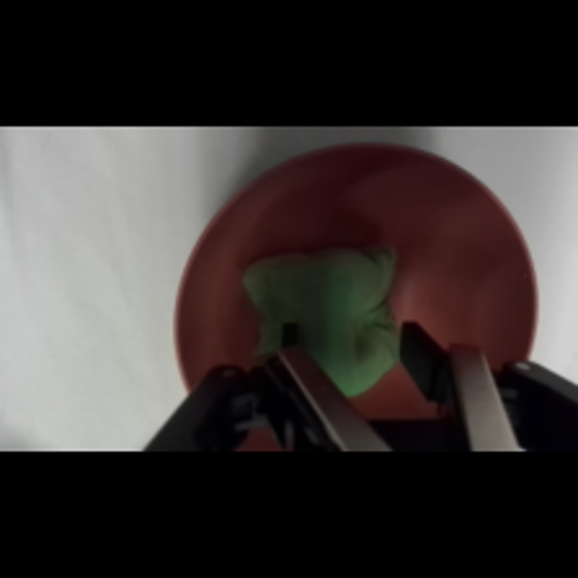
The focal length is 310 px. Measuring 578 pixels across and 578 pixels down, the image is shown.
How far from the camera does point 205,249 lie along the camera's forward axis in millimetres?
135

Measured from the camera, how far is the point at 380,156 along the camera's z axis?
13.4 cm

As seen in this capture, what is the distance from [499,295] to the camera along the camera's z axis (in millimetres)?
169

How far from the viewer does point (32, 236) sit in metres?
0.188

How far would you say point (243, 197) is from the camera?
5.12 inches

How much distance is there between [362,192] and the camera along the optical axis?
0.170 metres

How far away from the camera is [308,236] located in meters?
0.188

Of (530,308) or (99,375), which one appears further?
(99,375)

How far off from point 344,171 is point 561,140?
0.480ft

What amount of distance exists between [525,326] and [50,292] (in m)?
0.275

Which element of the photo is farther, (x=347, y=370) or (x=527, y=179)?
(x=527, y=179)

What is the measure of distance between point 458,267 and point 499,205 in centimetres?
4.6

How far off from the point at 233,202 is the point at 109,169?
0.104m

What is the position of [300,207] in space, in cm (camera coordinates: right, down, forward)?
(0.6, -4.8, 17.4)

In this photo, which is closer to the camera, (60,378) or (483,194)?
(483,194)

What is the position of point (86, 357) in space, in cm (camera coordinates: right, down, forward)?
(-13.5, 4.3, 20.7)

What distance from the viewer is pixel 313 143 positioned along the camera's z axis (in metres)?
0.182
